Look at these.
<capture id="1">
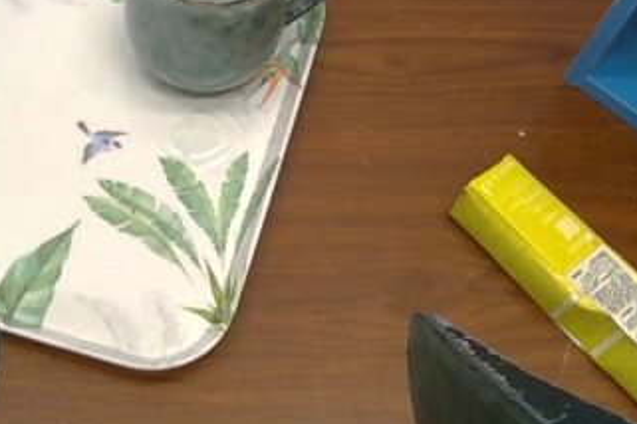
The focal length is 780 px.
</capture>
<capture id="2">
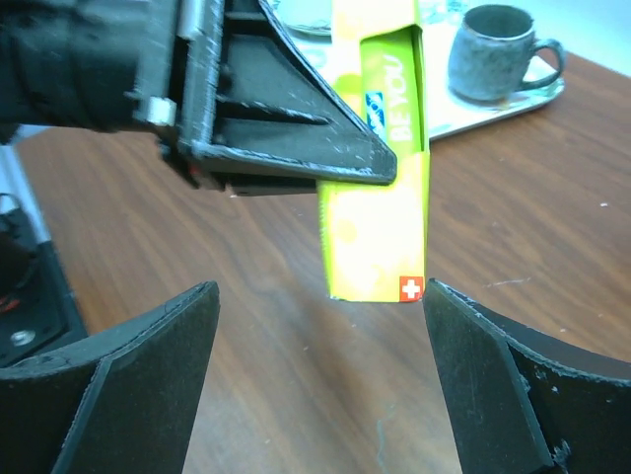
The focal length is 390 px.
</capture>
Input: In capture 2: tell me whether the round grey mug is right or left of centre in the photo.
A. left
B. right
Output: B
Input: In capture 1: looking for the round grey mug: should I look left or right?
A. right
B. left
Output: B
